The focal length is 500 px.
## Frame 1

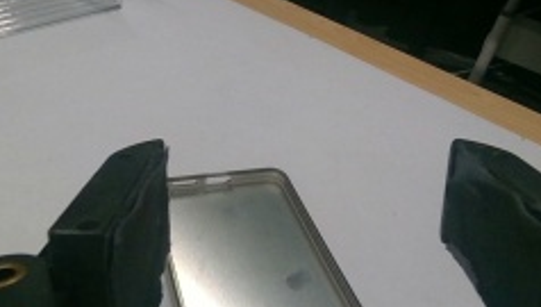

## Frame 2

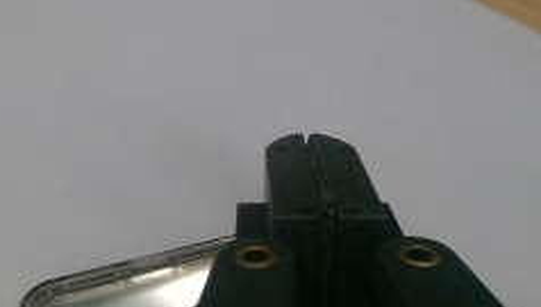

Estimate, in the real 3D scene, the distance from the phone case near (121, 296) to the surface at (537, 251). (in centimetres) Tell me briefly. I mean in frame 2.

Roughly 14.7 cm.

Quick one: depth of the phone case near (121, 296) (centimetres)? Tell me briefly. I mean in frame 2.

15.6 cm from the camera.

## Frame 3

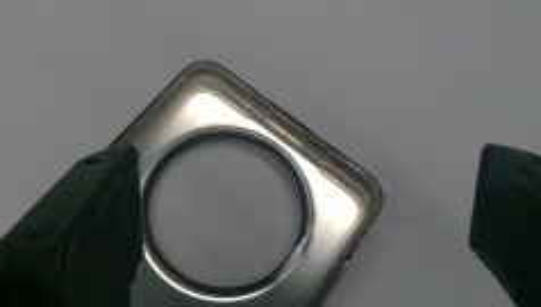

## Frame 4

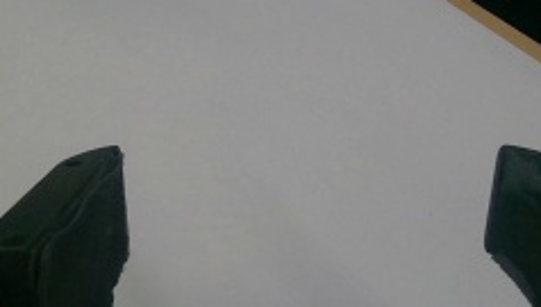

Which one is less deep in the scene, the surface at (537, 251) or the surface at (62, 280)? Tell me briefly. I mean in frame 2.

The surface at (62, 280) sits closer.

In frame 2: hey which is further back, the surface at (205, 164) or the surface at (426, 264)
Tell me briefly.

The farther one is the surface at (205, 164).

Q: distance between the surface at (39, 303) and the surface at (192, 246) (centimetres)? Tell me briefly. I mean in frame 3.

9.3 cm or so.

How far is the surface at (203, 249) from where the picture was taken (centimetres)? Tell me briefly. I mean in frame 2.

16.8 cm.

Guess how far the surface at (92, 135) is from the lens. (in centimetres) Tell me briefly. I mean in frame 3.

The depth is 16.7 cm.

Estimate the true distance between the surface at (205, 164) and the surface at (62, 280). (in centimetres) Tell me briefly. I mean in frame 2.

Estimated: 6.4 cm.

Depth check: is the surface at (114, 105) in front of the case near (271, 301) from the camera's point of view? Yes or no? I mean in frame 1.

No

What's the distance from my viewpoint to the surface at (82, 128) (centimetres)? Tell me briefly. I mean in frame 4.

Its depth is about 20.0 cm.

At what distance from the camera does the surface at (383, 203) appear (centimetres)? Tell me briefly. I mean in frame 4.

It's roughly 22.2 cm from the lens.

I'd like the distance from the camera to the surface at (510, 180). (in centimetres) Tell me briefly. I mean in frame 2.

19.9 cm or so.

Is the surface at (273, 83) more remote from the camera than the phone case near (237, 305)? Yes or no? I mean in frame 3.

Yes

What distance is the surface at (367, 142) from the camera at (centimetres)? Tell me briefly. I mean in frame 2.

I'd say 20.3 cm.

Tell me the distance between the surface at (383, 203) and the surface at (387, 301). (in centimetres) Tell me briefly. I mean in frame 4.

My estimate is 4.9 cm.

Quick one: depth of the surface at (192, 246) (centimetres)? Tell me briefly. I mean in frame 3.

Depth: 15.8 cm.

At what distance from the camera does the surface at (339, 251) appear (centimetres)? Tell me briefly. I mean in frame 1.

Its depth is about 25.9 cm.

